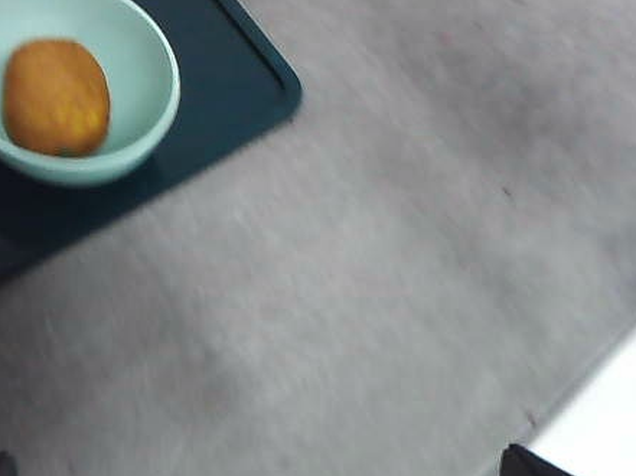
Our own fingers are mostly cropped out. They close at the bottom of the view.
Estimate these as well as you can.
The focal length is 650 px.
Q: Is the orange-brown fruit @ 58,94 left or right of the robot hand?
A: left
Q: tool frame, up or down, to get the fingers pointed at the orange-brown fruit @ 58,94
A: up
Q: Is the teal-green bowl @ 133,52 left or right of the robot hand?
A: left
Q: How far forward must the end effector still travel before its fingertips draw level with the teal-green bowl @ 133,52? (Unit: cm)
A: 31.6
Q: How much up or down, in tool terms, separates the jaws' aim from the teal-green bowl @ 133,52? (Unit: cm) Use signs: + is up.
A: 7.7
